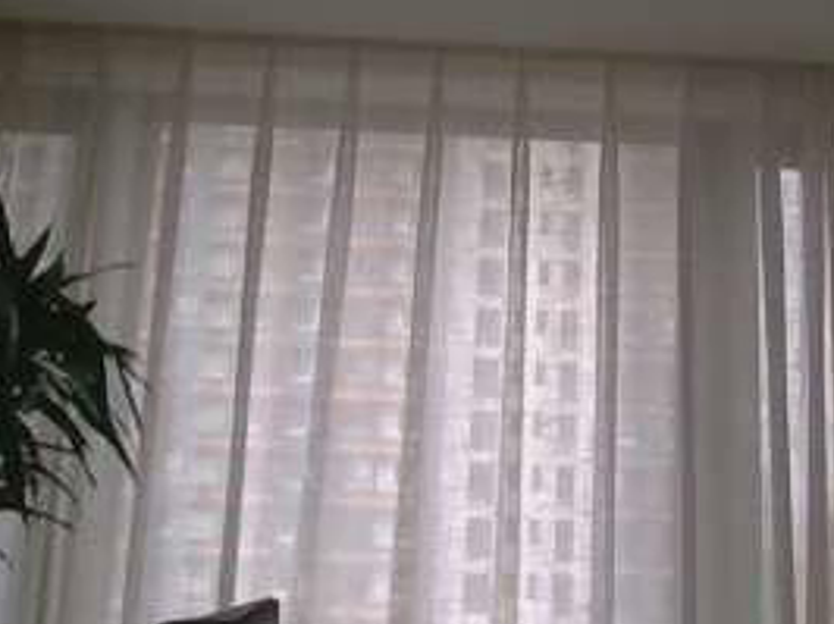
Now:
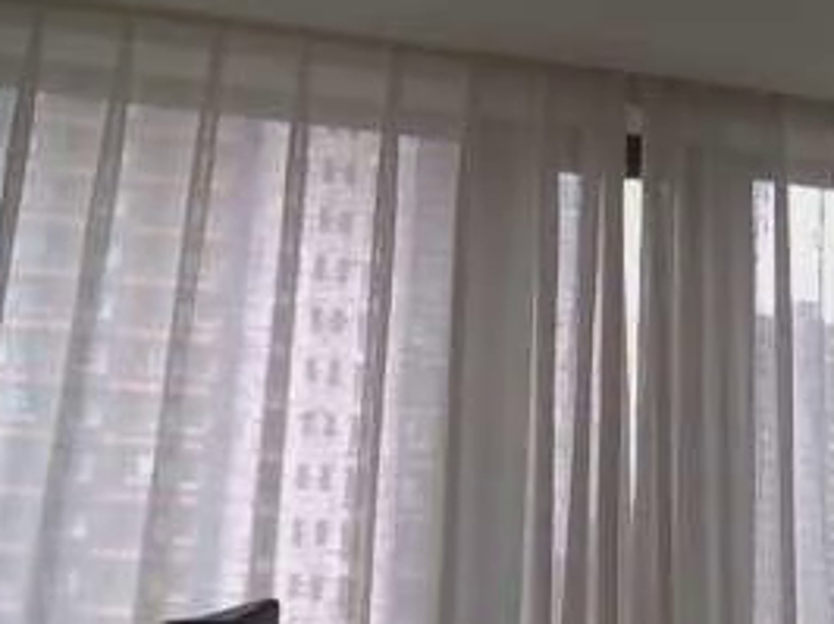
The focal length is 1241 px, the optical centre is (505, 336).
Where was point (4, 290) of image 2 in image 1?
[254, 316]
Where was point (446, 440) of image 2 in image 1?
[679, 442]
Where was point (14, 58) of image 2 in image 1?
[251, 97]
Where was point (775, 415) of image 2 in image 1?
out of view
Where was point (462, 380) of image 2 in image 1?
[692, 382]
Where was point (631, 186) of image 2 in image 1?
out of view
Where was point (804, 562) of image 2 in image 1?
out of view
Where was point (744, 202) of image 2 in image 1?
out of view
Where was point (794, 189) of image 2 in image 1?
out of view
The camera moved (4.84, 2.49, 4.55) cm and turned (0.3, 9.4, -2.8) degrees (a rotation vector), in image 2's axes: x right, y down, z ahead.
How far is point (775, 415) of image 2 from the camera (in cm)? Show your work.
Same point in image 1: out of view, so can't triangulate
Estimated depth ≈ 279.4 cm
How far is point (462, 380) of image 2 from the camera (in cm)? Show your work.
Same point in image 1: (692, 382)
Lens distortion: small
Without the rotation = (692, 382) rotated by (-0.3, -9.4, 2.8) degrees = (485, 392)
Shift in x = 485 - 462 = 23 px
Pixels from centre = 485 - 505 = -20 px
Depth = (focal length · move right - pixels from centre · move ahead) / shift = (1241 · 4.84 - (-20) · 4.55) / 23 = (6006.44 - (-91)) / 23 = 6097.44 / 23 = 265.1 cm
